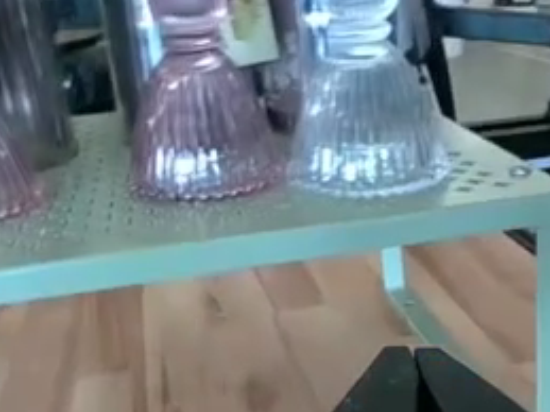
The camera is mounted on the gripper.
1. Compute the depth of pixel (345, 228) in camera coordinates. Measure in m. Leave out the unit.
0.260
2. how far away is pixel (107, 164) from pixel (364, 296)
Measure in m. Leave out the unit.
0.238
3. Range to pixel (364, 296) in m? Leave out the unit.
0.510
